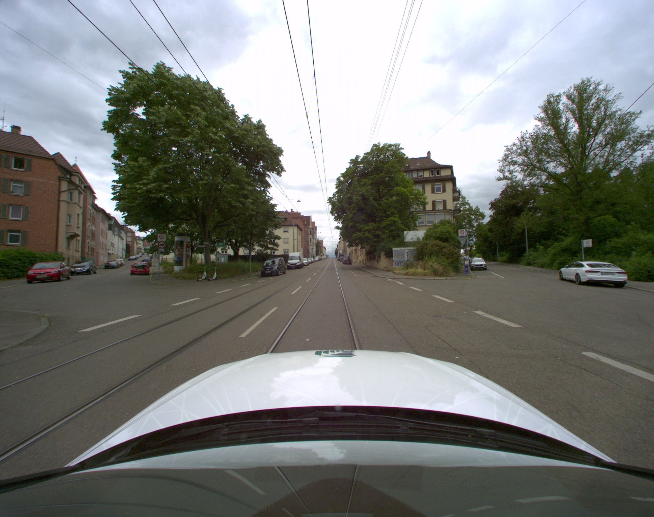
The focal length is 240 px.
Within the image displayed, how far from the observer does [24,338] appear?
5.17 m

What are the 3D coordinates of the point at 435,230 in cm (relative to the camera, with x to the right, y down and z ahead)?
(1128, -281, 2655)

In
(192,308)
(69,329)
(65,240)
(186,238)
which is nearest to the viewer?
(69,329)

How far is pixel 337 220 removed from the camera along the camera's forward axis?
117 ft

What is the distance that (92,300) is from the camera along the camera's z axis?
9.90 metres

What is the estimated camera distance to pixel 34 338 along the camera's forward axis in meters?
5.21

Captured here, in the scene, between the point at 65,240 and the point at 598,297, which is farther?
the point at 65,240

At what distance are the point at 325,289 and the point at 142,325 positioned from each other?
7636 mm

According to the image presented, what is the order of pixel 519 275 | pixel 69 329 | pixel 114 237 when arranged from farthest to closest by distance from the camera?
pixel 114 237 → pixel 519 275 → pixel 69 329

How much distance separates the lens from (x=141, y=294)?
11.3 metres

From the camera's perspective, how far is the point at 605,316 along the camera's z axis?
6.47 meters

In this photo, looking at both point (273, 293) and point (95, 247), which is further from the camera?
point (95, 247)

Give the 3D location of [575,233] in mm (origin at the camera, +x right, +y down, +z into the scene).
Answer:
(26452, -2517, 26489)

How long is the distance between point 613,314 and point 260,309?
9908 millimetres

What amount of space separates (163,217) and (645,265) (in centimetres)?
3314

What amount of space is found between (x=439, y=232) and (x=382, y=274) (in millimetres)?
8628

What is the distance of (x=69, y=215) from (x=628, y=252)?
59.8 metres

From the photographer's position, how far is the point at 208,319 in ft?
21.2

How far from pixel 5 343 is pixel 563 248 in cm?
4298

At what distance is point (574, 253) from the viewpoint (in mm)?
29866

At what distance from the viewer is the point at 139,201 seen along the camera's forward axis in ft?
52.6

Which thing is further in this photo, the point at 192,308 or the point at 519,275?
the point at 519,275

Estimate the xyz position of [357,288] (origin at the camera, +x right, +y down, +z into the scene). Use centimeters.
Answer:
(134, 157, 1256)
